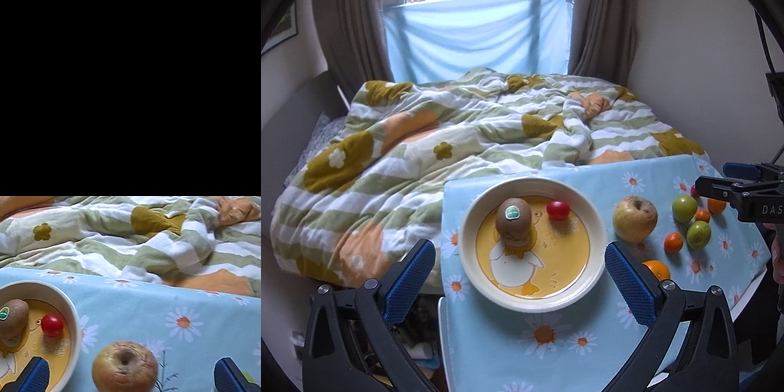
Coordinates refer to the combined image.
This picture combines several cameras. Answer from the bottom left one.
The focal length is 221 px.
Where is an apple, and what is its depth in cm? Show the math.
Pixel: (125, 371)
Edge pixels: (97, 355), (151, 389)
Span in pixels = √((151 − 97)² + (389 − 355)²) = 64 px
True span ≈ 6.8 cm
Depth = focal length × true span / span in pixels = 221 × 6.8 / 64 = 23.5 cm
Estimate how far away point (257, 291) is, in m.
0.509
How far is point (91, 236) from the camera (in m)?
0.680
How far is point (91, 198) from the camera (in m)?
0.772
